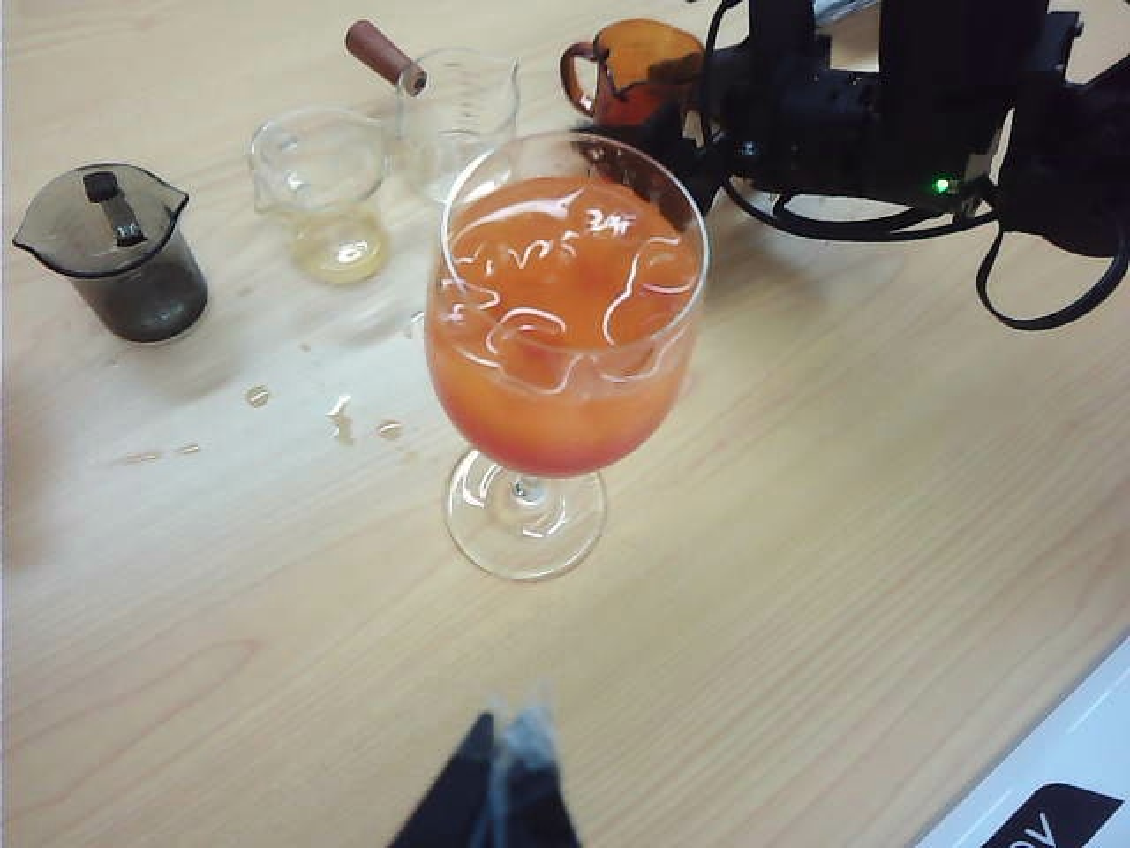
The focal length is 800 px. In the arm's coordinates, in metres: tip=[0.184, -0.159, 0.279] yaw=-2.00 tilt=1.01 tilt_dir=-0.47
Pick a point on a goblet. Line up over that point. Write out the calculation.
Goblet: pixel (565, 317)
Spot straight below the gripper: (509, 829)
Offset right in the picture ≈ 0.008 m
Offset up in the picture ≈ 0.106 m
Picture right, in the arm's axes = (cos(yaw), sin(yaw)) = (cos(-2.00), sin(-2.00)) = (-0.416, -0.909)
Picture up, in the arm's axes = (-sin(yaw), cos(yaw)) = (0.909, -0.416)
Move = offset right × picture right + offset up × picture up = 0.008 × (-0.416, -0.909) + 0.106 × (0.909, -0.416) = (0.093, -0.051) m
New position = tip + move = (0.184, -0.159) + (0.093, -0.051) = (0.277, -0.210) m
Length of the move = √(0.093² + (-0.051)²) = 0.106 m
Lined up to begin with (within 0.02 m)? 0.106 ≥ 0.02, so no
